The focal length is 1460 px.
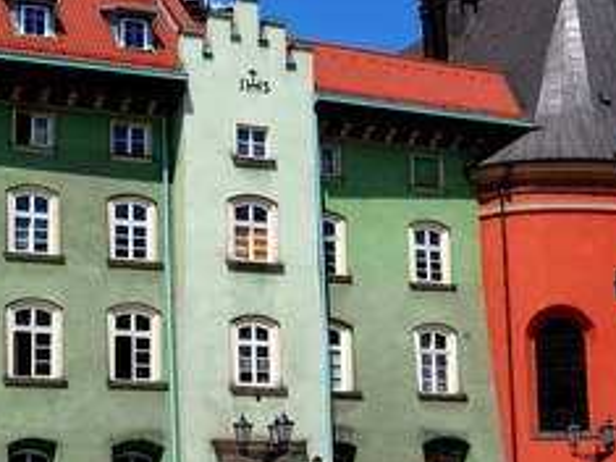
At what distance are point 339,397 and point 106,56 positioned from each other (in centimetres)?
1152

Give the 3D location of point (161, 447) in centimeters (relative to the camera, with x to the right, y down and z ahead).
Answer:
(-388, 573, 3841)

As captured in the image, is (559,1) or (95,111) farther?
(559,1)

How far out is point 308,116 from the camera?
4189cm

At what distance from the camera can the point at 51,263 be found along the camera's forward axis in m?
38.1

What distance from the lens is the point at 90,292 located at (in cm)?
3848

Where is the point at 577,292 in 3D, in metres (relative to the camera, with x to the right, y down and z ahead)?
(7.81, 1.80, 43.68)

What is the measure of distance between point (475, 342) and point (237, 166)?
9.23 m

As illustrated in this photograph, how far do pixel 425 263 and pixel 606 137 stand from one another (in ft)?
22.6

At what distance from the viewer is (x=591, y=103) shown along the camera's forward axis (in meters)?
46.6

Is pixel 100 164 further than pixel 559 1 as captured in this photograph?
No

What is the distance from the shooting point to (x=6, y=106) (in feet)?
126

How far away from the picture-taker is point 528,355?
4352cm

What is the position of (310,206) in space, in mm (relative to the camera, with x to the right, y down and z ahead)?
(60, -701, 41448)

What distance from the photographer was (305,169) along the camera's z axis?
1636 inches

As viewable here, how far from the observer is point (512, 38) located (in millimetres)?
51971

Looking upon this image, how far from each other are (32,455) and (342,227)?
37.7 ft

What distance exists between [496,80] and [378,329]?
34.4 feet

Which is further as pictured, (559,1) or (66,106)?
(559,1)

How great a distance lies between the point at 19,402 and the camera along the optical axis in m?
36.9

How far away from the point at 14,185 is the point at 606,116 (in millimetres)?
18967
